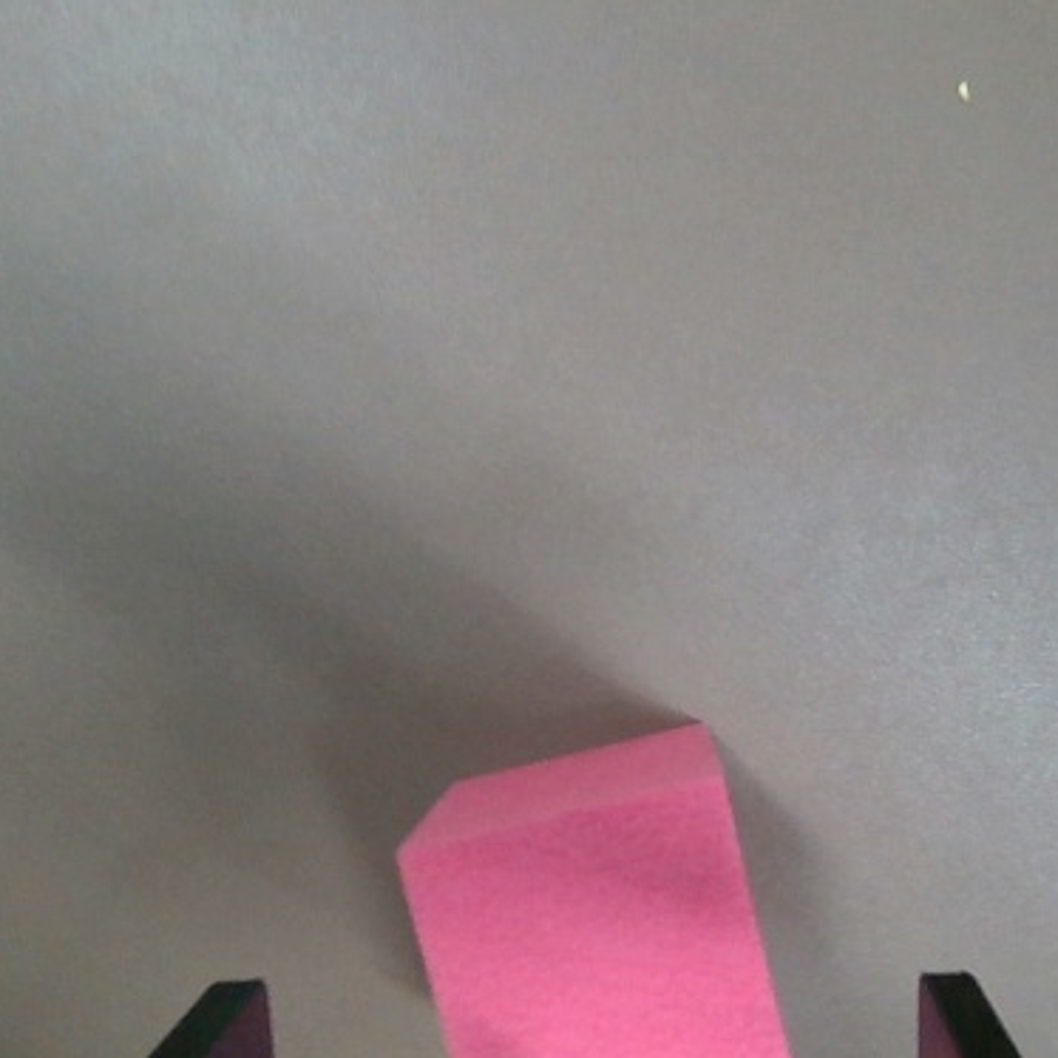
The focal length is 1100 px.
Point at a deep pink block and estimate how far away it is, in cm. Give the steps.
Position in the image: (580, 897)
Endpoints: (433, 984), (753, 905)
Size in pixels = √((753 - 433)² + (984 - 905)²) = 330 px
Physical size ≈ 5.8 cm
Depth = focal length × physical size / size in pixels = 1100 × 5.8 / 330 = 19.3 cm
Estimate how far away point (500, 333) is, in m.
0.246
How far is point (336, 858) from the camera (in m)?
0.251
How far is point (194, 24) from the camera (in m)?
0.243
